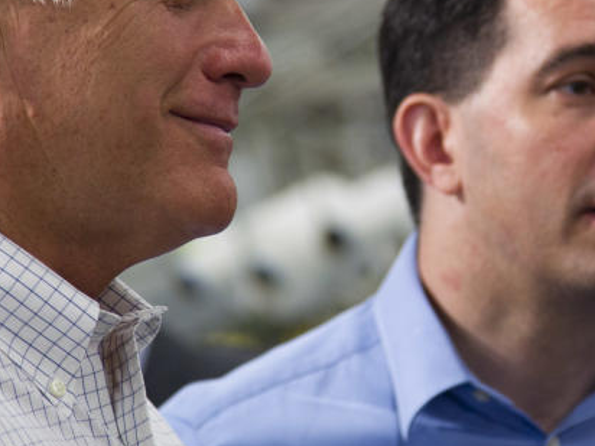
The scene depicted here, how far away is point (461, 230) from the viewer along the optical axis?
1.52 meters

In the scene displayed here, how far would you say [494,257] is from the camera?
148 cm

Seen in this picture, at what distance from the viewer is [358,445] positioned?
1419 mm

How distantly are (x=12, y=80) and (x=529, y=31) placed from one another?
2.38 ft

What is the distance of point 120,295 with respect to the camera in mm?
1043

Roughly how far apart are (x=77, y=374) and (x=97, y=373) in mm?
20

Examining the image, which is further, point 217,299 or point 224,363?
point 217,299

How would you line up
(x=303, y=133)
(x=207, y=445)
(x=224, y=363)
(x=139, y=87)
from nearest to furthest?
(x=139, y=87) < (x=207, y=445) < (x=224, y=363) < (x=303, y=133)

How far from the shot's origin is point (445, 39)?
1.58m

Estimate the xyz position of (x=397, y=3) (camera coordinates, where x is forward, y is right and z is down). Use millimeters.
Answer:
(1699, 123, -270)

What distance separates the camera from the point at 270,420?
4.70 feet

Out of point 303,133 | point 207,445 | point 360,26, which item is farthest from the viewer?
point 303,133

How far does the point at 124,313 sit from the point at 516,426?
569 mm

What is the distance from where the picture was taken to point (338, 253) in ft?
12.3

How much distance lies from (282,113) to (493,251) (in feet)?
10.6

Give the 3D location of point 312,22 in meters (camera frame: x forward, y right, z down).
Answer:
(4.44, 0.05, -0.64)

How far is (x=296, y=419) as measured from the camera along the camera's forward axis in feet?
4.70

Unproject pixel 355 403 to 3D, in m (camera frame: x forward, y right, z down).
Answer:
(1.45, 0.06, 0.19)

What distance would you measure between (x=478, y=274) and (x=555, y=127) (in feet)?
0.60

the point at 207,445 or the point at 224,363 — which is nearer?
the point at 207,445

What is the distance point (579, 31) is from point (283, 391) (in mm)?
490

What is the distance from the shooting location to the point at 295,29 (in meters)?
3.98
